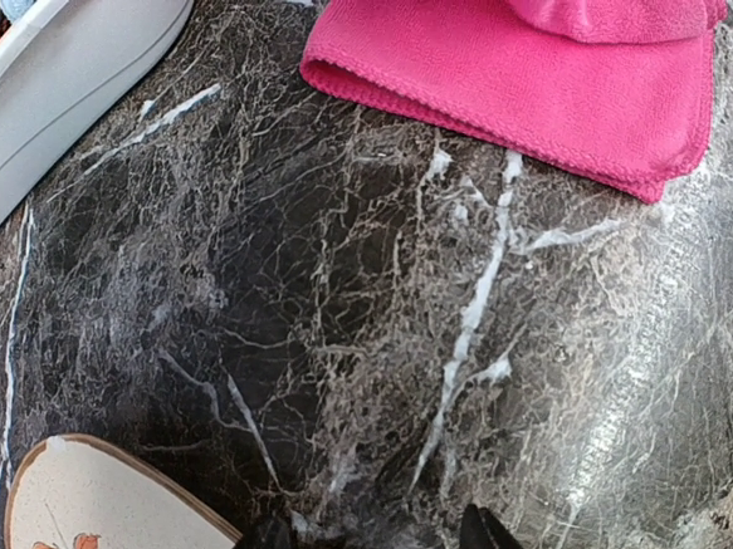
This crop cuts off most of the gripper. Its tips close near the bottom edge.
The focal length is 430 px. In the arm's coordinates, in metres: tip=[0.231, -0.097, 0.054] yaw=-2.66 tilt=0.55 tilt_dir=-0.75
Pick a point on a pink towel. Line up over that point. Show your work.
Pink towel: pixel (540, 78)
Spot straight below the gripper: (401, 476)
Gap right in the image ≈ 0.054 m
Gap up in the image ≈ 0.133 m
Image right, in the arm's axes = (cos(yaw), sin(yaw)) = (cos(-2.66), sin(-2.66)) = (-0.886, -0.463)
Image up, in the arm's axes = (-sin(yaw), cos(yaw)) = (0.463, -0.886)
Move = gap right × image right + gap up × image up = 0.054 × (-0.886, -0.463) + 0.133 × (0.463, -0.886) = (0.014, -0.143) m
Target = tip + move = (0.231, -0.097) + (0.014, -0.143) = (0.245, -0.240) m
Distance to move = √(0.014² + (-0.143)²) = 0.144 m
Lined up before the move (within 0.02 m)? 0.144 ≥ 0.02, so no
